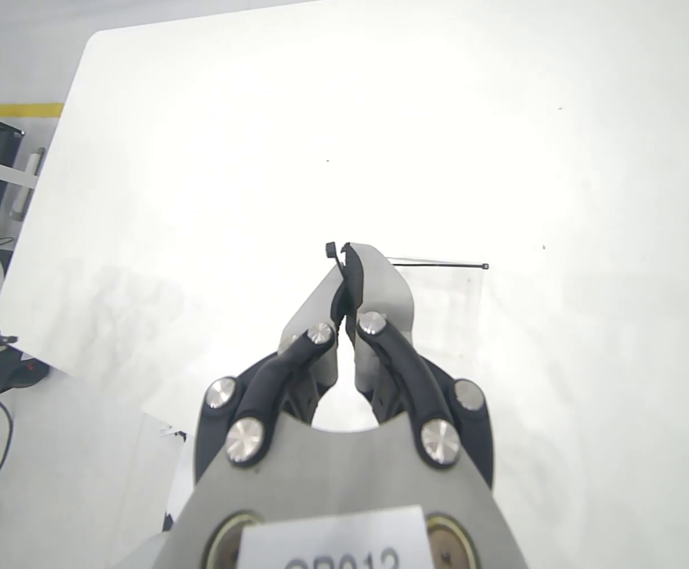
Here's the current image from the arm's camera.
Which of these is closer to the viewer: pixel (x=137, y=349) or pixel (x=564, y=417)? -> Pixel (x=564, y=417).
What's the z-distance of pixel (x=317, y=272) from the camera? -> Around 11.5 in.
how far away is pixel (x=182, y=191) from the camera in this shot -> Around 14.2 in.
Which would the camera see as farther away: pixel (x=152, y=39) or pixel (x=647, y=407)? -> Pixel (x=152, y=39).
Measure the straight-line distance from pixel (x=137, y=349) to pixel (x=182, y=191). -> Around 9.0 in.
Give the depth of pixel (x=486, y=222) relative to the camera. -> Around 9.5 in.
Estimate the distance that separates pixel (x=152, y=39) and pixel (x=486, y=222). -> Around 24.1 in.
